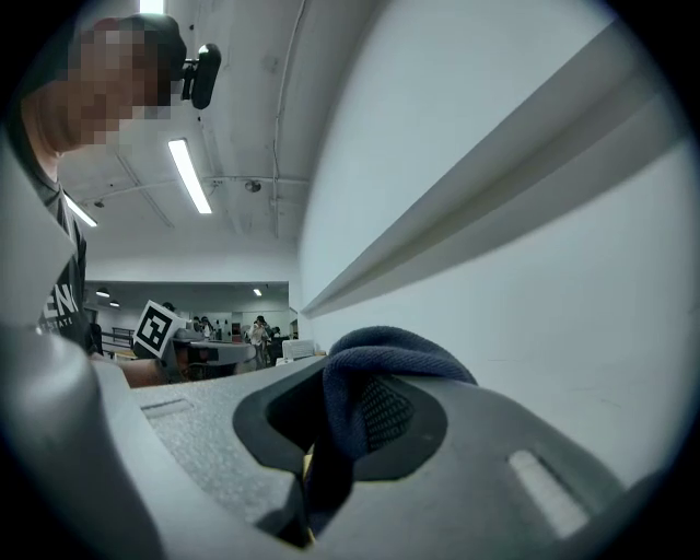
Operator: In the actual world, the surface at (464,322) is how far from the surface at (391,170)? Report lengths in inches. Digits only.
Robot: 20.5
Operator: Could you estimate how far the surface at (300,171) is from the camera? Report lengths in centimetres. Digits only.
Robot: 191.3
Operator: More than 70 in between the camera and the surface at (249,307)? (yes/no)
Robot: Yes
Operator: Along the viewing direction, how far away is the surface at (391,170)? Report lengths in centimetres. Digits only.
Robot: 46.9
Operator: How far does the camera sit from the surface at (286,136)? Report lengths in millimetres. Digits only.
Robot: 1426
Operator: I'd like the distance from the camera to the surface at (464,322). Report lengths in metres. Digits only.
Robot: 0.416
